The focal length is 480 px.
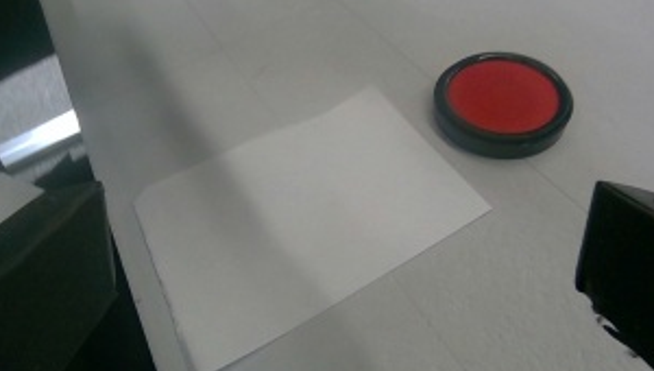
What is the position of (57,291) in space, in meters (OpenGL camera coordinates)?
(-0.041, -0.016, -0.070)

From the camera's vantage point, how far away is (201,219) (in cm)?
23.9

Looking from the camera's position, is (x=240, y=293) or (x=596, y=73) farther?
(x=596, y=73)

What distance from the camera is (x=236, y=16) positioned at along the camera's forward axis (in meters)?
0.340

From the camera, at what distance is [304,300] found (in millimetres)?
210

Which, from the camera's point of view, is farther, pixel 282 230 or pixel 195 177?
pixel 195 177

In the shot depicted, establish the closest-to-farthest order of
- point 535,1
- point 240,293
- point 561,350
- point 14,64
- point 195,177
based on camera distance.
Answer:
point 561,350 < point 240,293 < point 195,177 < point 535,1 < point 14,64

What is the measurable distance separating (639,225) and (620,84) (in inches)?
8.82

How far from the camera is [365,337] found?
19.9cm

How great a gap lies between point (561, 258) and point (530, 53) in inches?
5.36

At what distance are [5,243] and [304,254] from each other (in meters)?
0.164

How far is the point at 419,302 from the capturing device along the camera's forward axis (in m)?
0.205

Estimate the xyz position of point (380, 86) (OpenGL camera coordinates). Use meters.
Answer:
(0.031, 0.059, -0.282)

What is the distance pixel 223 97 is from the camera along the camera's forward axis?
0.291 m

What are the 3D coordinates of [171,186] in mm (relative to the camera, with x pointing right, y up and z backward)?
(-85, -1, -253)

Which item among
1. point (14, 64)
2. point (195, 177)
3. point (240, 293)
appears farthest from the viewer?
point (14, 64)

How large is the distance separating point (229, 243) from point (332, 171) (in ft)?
0.211

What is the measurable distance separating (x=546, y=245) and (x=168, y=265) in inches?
6.82

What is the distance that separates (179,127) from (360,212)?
0.124m

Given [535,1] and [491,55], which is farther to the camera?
[535,1]

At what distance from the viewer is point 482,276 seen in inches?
8.24

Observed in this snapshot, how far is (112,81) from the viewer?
1.018 feet

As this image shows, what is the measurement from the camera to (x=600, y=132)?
248 mm
